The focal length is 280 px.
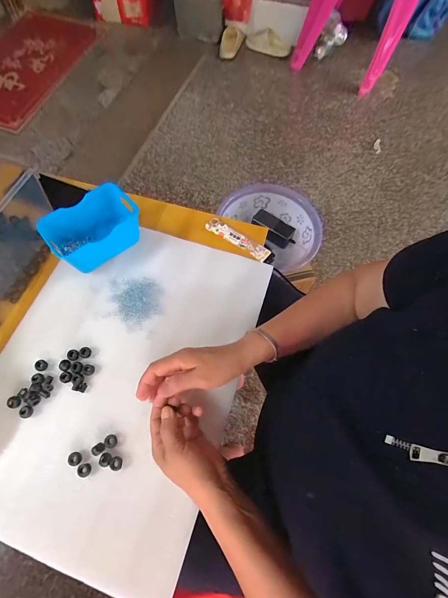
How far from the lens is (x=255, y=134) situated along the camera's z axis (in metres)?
1.517

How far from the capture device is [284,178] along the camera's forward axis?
1.346m

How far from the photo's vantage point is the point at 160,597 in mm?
285

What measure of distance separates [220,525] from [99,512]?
16.5 cm

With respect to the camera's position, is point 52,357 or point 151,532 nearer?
point 151,532

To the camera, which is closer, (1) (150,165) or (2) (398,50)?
(1) (150,165)

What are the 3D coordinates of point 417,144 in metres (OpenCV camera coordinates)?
(0.902, -0.713, 1.461)

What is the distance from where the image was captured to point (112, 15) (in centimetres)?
177.1

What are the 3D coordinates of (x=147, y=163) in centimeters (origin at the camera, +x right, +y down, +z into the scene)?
(-35.7, -60.5, 131.0)

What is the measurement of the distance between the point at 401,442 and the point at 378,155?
1.546m

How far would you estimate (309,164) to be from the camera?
137.9 cm

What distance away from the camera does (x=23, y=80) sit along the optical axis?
1596 millimetres

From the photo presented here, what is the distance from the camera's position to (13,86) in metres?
1.514

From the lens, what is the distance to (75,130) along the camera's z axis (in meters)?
1.684

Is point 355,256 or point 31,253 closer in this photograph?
point 31,253

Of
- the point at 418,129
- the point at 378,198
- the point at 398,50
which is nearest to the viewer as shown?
the point at 378,198

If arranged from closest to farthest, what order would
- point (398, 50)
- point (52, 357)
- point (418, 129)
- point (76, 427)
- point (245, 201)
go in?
point (76, 427)
point (52, 357)
point (245, 201)
point (418, 129)
point (398, 50)

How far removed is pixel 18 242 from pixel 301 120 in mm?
1511

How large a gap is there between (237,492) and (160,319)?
27.4 cm

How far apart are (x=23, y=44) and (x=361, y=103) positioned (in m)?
1.818

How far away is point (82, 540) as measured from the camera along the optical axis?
0.996ft

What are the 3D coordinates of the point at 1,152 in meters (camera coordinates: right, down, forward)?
(-1.168, -0.756, 1.448)

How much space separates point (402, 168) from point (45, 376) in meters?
1.601
